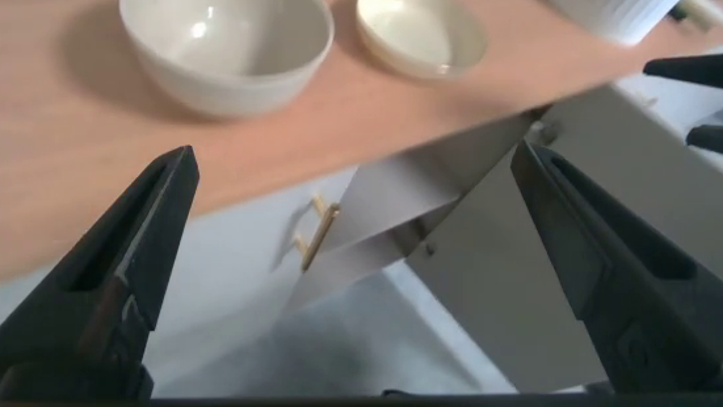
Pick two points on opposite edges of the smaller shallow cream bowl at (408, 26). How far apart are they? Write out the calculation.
Real span ≈ 13.9 cm
Edge pixels: (357, 1), (477, 61)
Span in the image = √((477 - 357)² + (61 - 1)²) = 134 px
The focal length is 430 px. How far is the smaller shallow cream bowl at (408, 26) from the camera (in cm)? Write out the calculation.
Depth = focal length · real span / span in the image = 430 · 13.9 / 134 = 44.6 cm
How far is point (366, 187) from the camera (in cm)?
79.4
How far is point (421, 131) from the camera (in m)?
0.399
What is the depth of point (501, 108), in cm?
45.3
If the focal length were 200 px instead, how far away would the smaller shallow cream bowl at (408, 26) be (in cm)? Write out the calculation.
Depth = focal length · real span / span in the image = 200 · 13.9 / 134 = 20.7 cm
